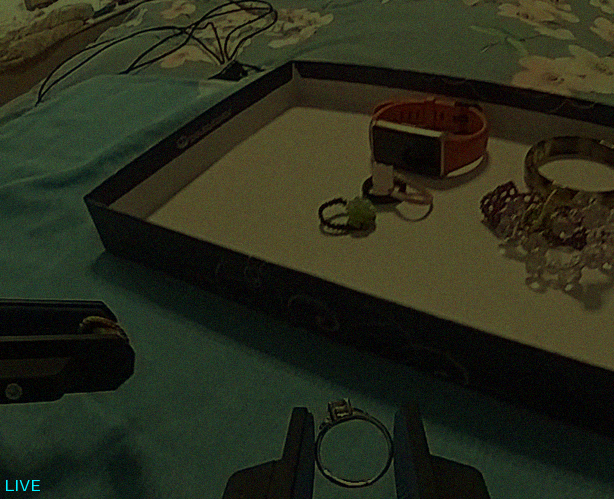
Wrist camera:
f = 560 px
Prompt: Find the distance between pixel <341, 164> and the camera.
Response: Around 31.0 cm.

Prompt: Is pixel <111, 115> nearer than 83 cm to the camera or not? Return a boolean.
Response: True

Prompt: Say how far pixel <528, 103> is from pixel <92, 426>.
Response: My estimate is 27.6 cm.

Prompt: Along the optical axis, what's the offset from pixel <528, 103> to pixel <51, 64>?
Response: 174.1 cm more distance.

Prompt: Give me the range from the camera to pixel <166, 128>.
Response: 37.7 cm, roughly.

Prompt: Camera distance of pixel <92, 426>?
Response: Looks like 19.3 cm.

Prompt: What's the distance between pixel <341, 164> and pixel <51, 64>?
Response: Looks like 215.7 cm.

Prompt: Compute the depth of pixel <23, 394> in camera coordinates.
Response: Somewhere near 13.6 cm.

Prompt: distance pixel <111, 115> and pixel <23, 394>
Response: About 34.9 cm apart.

